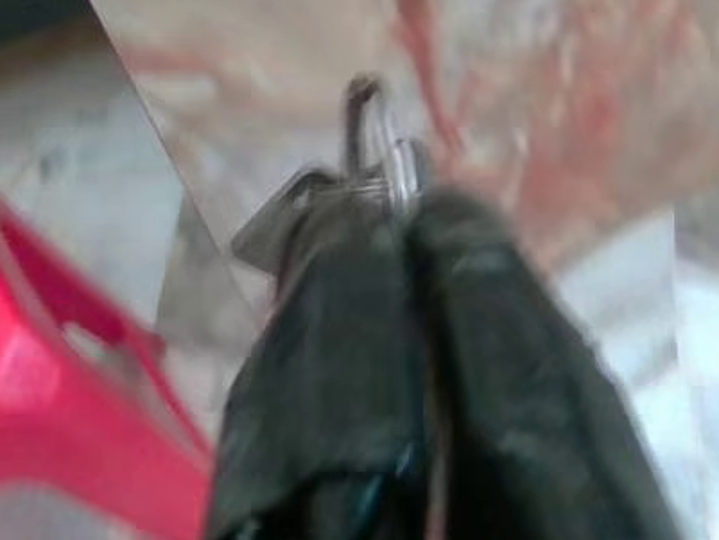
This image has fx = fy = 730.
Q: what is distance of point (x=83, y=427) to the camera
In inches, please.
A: 17.9
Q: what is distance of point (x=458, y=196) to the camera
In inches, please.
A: 3.3
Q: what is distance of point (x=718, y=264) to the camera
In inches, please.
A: 34.5
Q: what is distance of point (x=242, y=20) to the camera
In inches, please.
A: 11.7
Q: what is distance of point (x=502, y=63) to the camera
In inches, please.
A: 15.6
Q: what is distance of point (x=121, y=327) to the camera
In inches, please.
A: 33.1
